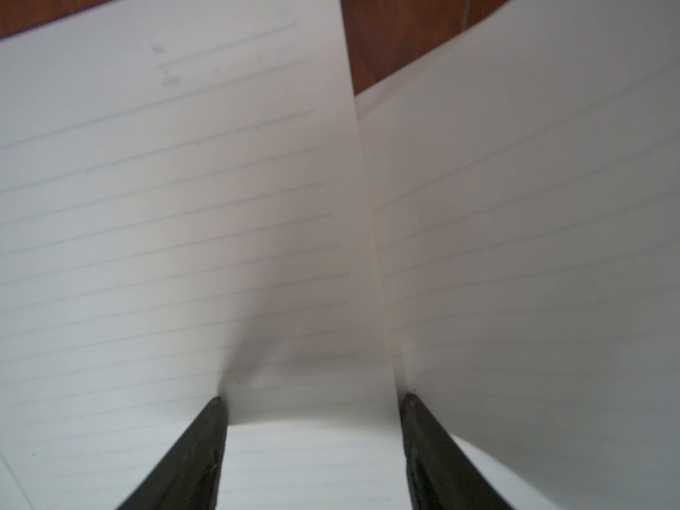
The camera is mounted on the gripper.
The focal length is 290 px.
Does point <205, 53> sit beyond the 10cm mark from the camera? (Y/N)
N
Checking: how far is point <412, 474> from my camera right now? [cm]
8.9cm
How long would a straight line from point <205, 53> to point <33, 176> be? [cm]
5.8cm
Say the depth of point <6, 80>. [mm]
66mm
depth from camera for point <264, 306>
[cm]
8.6cm
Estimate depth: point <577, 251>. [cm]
8.2cm
